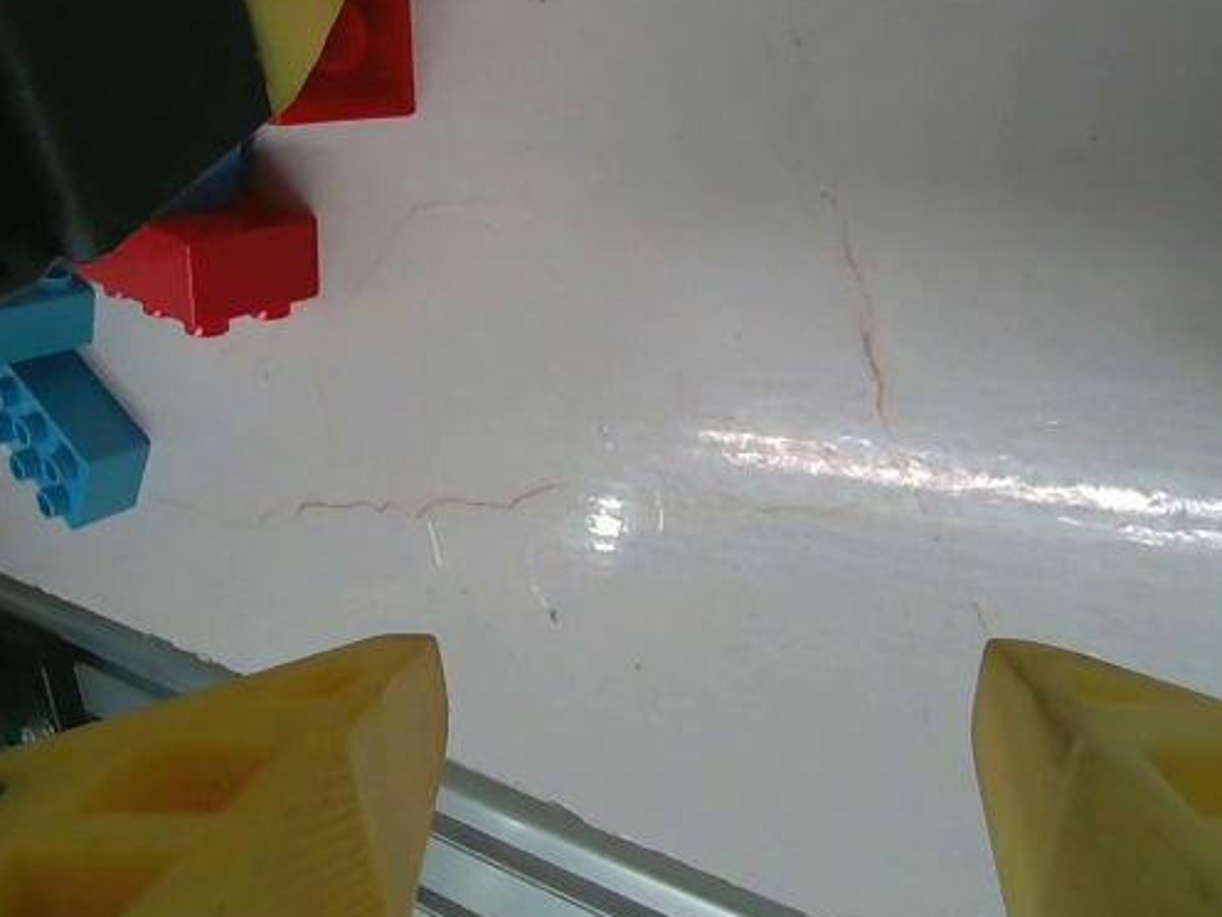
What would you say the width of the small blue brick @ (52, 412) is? 5.3 cm.
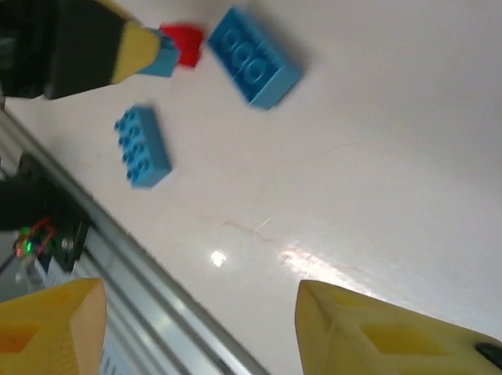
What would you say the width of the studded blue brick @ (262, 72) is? 3.5 cm.
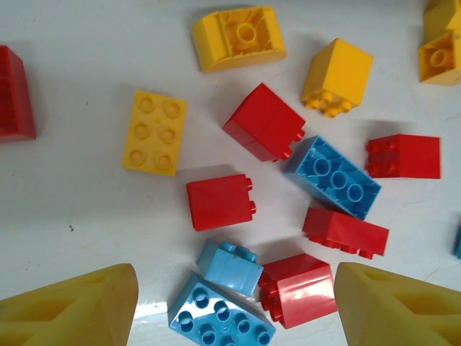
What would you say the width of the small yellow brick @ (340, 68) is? 4.2 cm.
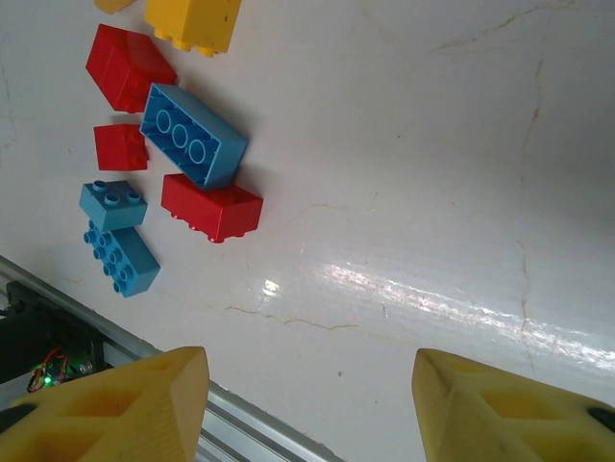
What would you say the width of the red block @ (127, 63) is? 4.3 cm.
